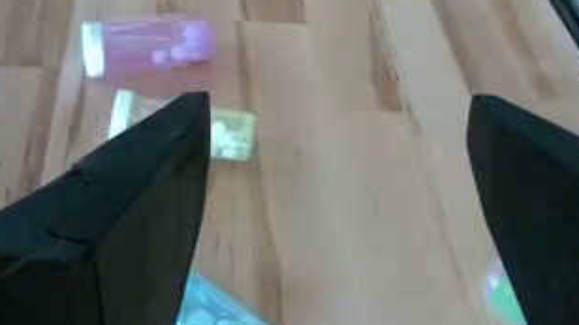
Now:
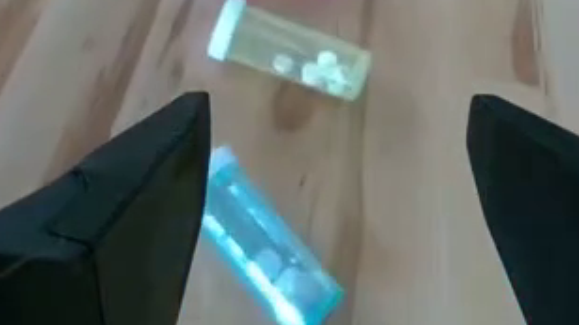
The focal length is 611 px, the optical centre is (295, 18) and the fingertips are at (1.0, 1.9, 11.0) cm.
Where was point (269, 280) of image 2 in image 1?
out of view
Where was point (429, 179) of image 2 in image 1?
[328, 211]
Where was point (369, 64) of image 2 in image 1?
[255, 125]
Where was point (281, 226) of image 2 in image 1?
[206, 286]
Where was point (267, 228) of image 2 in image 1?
[195, 291]
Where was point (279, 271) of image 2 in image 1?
out of view
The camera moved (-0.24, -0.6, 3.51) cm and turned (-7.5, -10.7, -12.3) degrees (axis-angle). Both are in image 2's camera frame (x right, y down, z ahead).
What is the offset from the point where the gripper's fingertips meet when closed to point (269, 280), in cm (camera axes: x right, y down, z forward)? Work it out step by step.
In image 1: out of view, so can't triangulate
Depth by eye ≈ 19.7 cm
Right of the camera = (x − centre x) × depth / focal length = (269 − 295) × 19.7 / 611 = -0.8 cm
Down from the camera = (y − centre y) × depth / focal length = (280 − 18) × 19.7 / 611 = 8.4 cm
From the fingertips = (right, down, depth) − fingertips = (-0.8, 8.4, 19.7) − (1.0, 1.9, 11.0) = (-1.8, 6.5, 8.7) cm
Between the fingers? no
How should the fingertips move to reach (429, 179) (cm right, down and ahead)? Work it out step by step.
In image 1: (328, 211)
Lens distortion: small
With the camera's turn undone = (328, 211) rotated by (7.5, 10.7, 12.3) degrees = (408, 144)
Parallax in y = 144 − 179 = -35 px
Pixels from centre = 144 − 18 = 126 px
Depth = (focal length × move down − pixels from centre × move ahead) / parallax = (611 × (-0.6) − 126 × 3.51) / (-35) = (-366.6 − 442.26) / (-35) = -808.86 / (-35) = 23.1 cm
Right of the camera = (x − centre x) × depth / focal length = (429 − 295) × 23.1 / 611 = 5.1 cm
Down from the camera = (y − centre y) × depth / focal length = (179 − 18) × 23.1 / 611 = 6.1 cm
From the fingertips = (right, down, depth) − fingertips = (5.1, 6.1, 23.1) − (1.0, 1.9, 11.0) = (4.1, 4.2, 12.1) cm
Between the fingers? no
